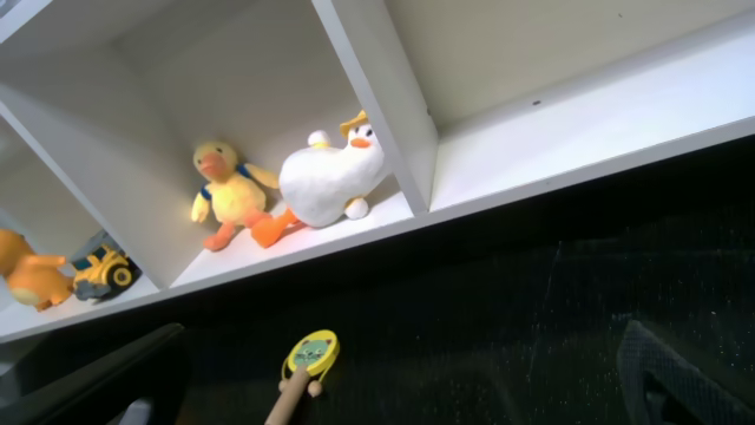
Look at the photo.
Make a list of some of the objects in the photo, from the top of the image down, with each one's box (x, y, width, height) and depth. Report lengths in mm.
white shelf: [431, 14, 324, 201]; 288 mm
white duck plush toy: [252, 111, 136, 136]; 344 mm
yellow duck plush toy: [191, 142, 87, 109]; 457 mm
white shelf: [170, 177, 243, 115]; 403 mm
orange plush toy: [0, 229, 73, 81]; 552 mm
yellow toy truck: [70, 230, 70, 71]; 473 mm
white shelf: [0, 276, 160, 68]; 600 mm
yellow rattle drum: [265, 329, 75, 96]; 340 mm

